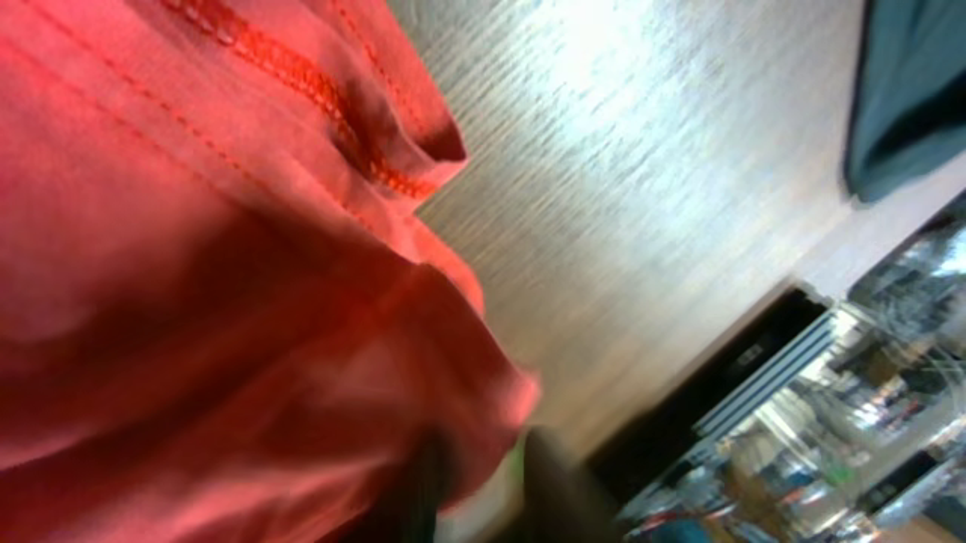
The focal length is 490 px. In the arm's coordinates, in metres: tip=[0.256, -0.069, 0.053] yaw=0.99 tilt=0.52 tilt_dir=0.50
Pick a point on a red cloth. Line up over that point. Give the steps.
Red cloth: at (246, 344)
Spot straight below the gripper: (425, 353)
Gap right in the image: about -0.038 m
Gap up in the image: about -0.004 m
Image right, in the arm's axes = (cos(yaw), sin(yaw)) = (cos(0.99), sin(0.99)) = (0.549, 0.836)
Image up, in the arm's axes = (-sin(yaw), cos(yaw)) = (-0.836, 0.549)
Move = gap right * image right + gap up * image up = -0.038 * (0.549, 0.836) + (-0.004) * (-0.836, 0.549) = (-0.018, -0.034) m
New position = tip + move = (0.256, -0.069) + (-0.018, -0.034) = (0.238, -0.103) m
Length of the move = sqrt((-0.018)^2 + (-0.034)^2) = 0.038 m
Already lined up (within 0.02 m)? 0.038 >= 0.02, so no
